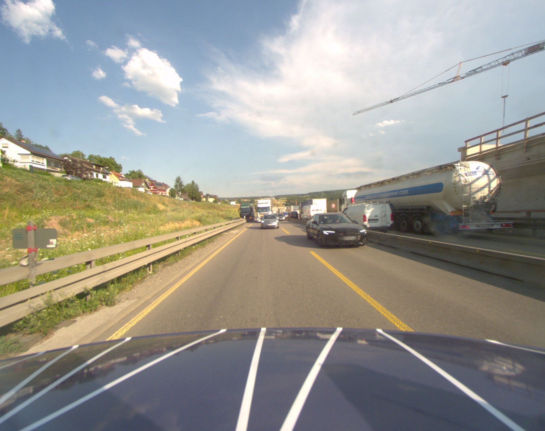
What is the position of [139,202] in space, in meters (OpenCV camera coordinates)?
(-22.23, -2.20, 36.69)

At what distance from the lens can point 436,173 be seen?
12474 mm

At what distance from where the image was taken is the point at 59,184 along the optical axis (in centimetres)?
2701

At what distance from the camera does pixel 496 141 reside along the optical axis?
15.5 m

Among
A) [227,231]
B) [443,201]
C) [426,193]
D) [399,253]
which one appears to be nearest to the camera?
[399,253]

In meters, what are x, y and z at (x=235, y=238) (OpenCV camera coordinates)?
(-2.49, 1.53, 15.01)

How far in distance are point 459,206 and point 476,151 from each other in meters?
10.6

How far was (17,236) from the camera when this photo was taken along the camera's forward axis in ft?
8.51

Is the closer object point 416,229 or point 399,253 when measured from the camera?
point 399,253

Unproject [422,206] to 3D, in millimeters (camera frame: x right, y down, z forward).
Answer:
(8563, -483, 13248)

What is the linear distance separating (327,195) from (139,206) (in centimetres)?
3171

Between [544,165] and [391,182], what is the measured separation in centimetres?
743

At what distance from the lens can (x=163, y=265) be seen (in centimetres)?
716

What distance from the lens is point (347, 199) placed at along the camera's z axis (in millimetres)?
24413

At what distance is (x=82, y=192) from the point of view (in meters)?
30.1

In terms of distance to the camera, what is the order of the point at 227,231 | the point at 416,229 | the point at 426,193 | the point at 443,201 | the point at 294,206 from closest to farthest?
the point at 443,201 → the point at 426,193 → the point at 416,229 → the point at 227,231 → the point at 294,206

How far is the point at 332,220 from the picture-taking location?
12.2 metres

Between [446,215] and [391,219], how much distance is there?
2.45 m

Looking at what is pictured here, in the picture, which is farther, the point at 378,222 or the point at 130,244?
the point at 378,222

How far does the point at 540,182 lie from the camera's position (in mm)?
14175

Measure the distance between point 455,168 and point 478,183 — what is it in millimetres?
1108

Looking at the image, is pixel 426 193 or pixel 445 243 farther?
pixel 426 193

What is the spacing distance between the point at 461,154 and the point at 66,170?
77.8 meters
